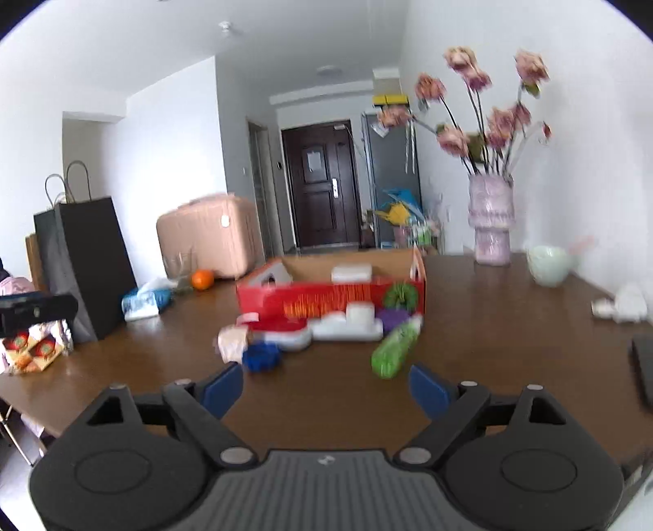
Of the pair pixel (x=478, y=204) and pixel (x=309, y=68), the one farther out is pixel (x=309, y=68).
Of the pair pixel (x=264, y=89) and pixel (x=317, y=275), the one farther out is pixel (x=264, y=89).
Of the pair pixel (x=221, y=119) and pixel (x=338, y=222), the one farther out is pixel (x=338, y=222).
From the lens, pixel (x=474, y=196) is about 0.69 m away.
